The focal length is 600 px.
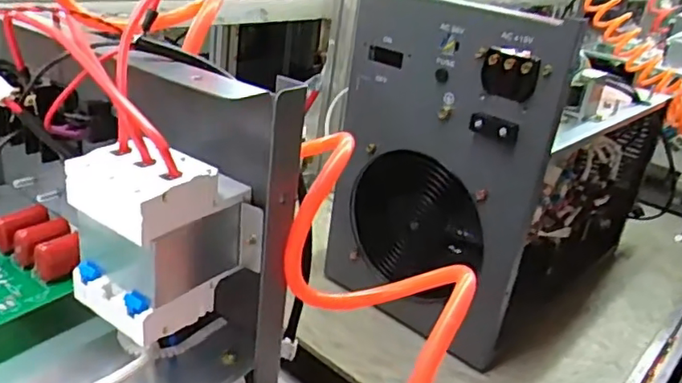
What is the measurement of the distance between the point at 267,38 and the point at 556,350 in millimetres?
1191

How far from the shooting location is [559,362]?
81.0cm

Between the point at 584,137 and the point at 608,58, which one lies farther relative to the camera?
the point at 608,58

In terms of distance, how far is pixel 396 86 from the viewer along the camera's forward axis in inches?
29.57

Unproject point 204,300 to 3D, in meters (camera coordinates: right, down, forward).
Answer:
(-0.067, 0.053, 0.290)

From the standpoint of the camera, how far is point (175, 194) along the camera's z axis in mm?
247

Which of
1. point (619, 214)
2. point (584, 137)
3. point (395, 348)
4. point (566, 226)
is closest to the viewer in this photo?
point (395, 348)

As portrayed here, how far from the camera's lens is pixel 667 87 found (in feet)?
3.667

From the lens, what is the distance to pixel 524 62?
637mm

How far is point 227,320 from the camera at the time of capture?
1.078 ft

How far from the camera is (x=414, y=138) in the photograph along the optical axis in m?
0.751

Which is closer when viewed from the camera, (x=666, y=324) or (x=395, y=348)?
(x=395, y=348)

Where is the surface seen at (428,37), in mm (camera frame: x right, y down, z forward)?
(103, -182, 706)

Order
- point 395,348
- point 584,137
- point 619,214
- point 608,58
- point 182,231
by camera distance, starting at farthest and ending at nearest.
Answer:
point 608,58, point 619,214, point 584,137, point 395,348, point 182,231

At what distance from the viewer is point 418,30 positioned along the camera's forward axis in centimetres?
71.3

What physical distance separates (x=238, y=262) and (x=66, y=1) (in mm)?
176

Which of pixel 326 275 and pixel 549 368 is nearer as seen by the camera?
pixel 549 368

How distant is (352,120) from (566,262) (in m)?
0.456

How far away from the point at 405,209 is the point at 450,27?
0.239 m

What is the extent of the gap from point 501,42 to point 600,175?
0.449 meters

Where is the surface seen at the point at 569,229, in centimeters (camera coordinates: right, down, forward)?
(36.5, 6.0, 97.3)

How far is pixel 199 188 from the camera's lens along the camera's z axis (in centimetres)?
25.7

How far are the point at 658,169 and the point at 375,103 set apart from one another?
1.965ft
